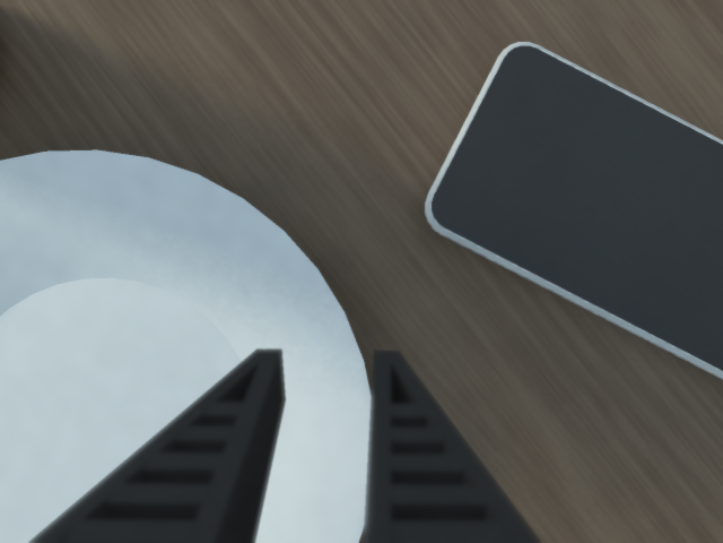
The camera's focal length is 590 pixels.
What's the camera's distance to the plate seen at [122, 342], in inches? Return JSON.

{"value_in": 8}

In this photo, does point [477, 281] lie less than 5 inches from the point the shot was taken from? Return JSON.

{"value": false}

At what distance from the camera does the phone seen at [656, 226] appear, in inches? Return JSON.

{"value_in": 8}

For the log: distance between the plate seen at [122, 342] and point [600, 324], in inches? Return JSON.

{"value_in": 6}

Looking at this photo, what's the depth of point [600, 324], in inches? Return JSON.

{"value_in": 8}

